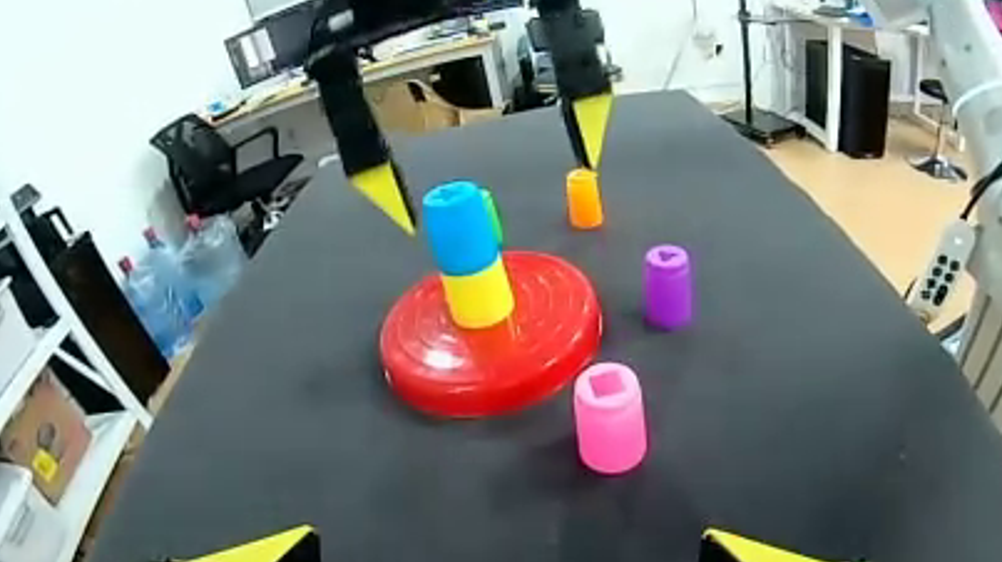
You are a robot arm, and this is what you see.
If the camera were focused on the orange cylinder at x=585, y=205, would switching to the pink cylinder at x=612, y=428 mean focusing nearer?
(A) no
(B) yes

(B)

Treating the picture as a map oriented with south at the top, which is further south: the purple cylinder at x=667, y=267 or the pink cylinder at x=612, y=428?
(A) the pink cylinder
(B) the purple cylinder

(B)

